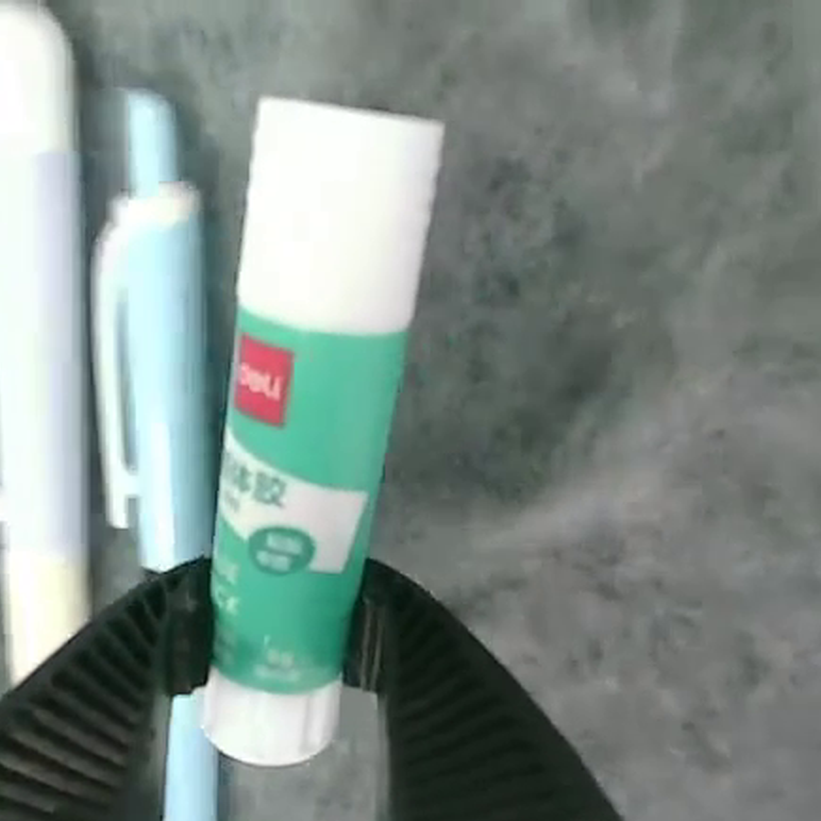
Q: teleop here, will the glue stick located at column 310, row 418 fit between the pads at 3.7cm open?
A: yes
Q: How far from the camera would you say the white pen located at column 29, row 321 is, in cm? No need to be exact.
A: It's about 12cm away.
